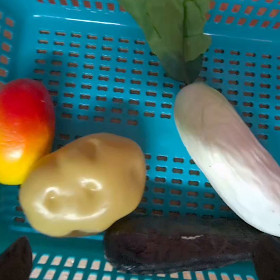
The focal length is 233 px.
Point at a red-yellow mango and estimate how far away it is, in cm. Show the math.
Position in the image: (17, 129)
Endpoints: (16, 184), (23, 78)
Apparent size = sqrt((23 - 16)^2 + (184 - 78)^2) = 106 px
Real size ≈ 7.8 cm
Distance from the camera = focal length * real size / apparent size = 233 * 7.8 / 106 = 17.1 cm
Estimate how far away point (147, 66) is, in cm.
22.1
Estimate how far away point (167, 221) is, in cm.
18.8
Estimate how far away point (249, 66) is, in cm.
22.5
